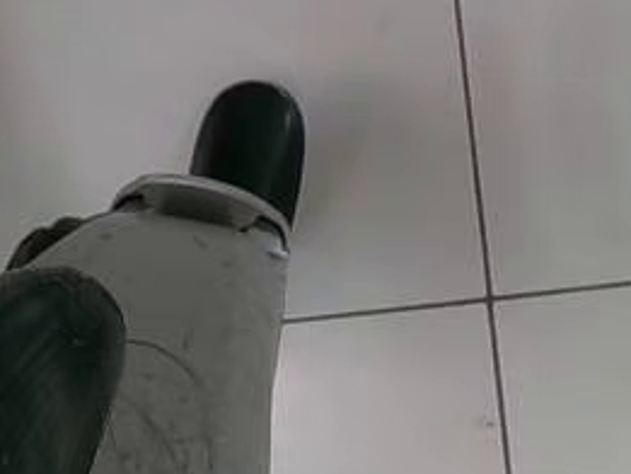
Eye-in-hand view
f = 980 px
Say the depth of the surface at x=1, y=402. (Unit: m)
0.077m
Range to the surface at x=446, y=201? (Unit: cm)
61.2cm
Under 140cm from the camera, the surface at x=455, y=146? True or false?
true
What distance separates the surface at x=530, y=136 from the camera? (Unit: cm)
60.3cm
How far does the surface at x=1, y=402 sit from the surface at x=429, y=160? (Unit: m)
0.543m
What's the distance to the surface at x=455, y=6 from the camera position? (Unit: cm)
59.3cm
